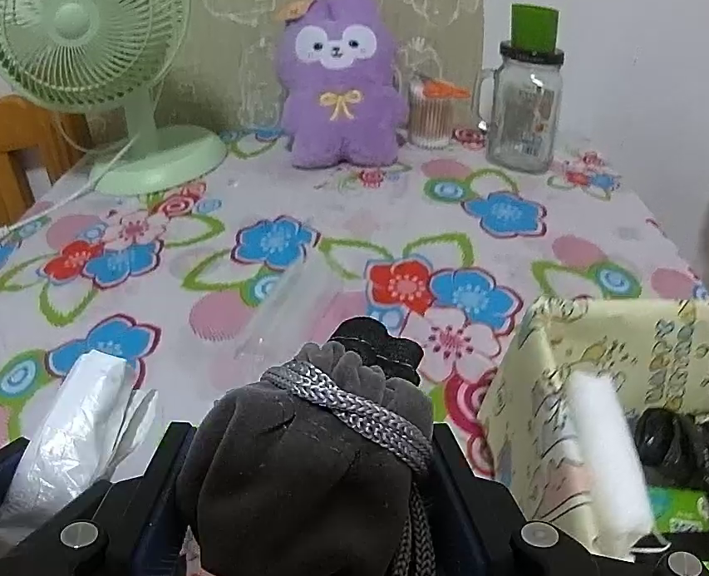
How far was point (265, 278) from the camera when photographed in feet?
1.305

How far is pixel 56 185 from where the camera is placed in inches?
22.15

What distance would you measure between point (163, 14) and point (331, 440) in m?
0.451

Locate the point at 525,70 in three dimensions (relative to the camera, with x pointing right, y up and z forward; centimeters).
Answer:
(18.5, 23.0, 48.9)

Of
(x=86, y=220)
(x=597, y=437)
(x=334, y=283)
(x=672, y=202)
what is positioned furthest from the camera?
(x=672, y=202)

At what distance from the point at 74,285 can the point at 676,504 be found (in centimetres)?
45.8

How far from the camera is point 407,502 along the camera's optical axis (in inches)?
3.50

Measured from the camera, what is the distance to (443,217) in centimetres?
47.2

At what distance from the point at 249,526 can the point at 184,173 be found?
524 millimetres

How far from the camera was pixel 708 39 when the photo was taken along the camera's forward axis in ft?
1.815

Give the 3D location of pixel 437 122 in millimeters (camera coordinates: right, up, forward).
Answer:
(101, 197, 585)

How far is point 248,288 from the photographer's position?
15.24 inches

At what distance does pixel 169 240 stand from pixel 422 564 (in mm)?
417

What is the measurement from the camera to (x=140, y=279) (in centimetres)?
40.1

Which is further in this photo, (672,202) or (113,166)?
(672,202)

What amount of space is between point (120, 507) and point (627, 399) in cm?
25.0

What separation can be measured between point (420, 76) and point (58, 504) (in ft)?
2.033

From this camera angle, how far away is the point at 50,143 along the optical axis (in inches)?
24.68

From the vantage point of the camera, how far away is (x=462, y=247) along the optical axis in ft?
1.409

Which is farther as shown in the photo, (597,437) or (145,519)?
(597,437)

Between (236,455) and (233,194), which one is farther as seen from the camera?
(233,194)

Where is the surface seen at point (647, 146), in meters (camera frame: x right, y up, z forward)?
(0.448, 0.215, 0.668)

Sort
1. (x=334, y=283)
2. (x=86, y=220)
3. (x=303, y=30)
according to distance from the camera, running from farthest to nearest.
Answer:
(x=303, y=30) > (x=86, y=220) > (x=334, y=283)
